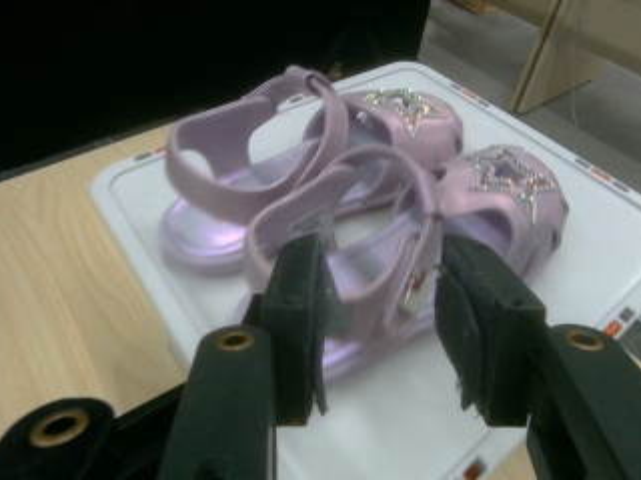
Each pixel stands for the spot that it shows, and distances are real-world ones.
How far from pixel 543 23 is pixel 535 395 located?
6.412ft

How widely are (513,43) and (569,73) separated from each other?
48.9cm

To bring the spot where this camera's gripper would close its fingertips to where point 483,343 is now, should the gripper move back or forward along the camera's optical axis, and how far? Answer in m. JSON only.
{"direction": "back", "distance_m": 0.035}

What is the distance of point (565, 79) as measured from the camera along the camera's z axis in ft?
6.804

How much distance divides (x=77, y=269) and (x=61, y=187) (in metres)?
0.121

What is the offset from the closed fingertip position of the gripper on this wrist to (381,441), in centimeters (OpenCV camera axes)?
(0.9, 7.0, 5.2)

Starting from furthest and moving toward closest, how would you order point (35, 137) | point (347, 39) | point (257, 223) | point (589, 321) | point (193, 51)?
point (347, 39)
point (193, 51)
point (35, 137)
point (589, 321)
point (257, 223)

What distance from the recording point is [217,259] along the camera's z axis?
0.207 m

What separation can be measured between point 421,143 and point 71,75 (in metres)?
0.790

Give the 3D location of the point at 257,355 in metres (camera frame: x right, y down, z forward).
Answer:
(-0.009, 0.017, 0.066)

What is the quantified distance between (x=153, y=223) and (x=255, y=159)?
7.1cm

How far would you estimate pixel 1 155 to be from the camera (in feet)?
2.581

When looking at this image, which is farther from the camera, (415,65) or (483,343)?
(415,65)

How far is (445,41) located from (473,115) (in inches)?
95.81

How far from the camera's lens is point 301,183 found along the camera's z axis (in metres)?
0.187

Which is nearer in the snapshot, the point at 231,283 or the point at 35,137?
the point at 231,283

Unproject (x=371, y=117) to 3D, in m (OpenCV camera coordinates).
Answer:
(0.027, -0.064, 0.225)

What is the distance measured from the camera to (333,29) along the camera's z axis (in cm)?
124.3

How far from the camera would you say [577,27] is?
1551 millimetres

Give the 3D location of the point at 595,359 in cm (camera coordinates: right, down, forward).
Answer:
(4.1, 1.8, 6.2)

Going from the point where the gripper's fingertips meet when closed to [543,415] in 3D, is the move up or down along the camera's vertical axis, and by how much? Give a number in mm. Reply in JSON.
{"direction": "down", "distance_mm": 22}

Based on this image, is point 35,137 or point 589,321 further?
point 35,137

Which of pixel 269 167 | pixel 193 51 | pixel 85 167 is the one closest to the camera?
pixel 269 167

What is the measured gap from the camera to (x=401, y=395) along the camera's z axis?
0.176 meters

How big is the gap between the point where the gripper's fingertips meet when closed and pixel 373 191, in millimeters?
126

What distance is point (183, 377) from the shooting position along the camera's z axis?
0.348m

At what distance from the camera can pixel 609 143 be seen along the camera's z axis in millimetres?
1953
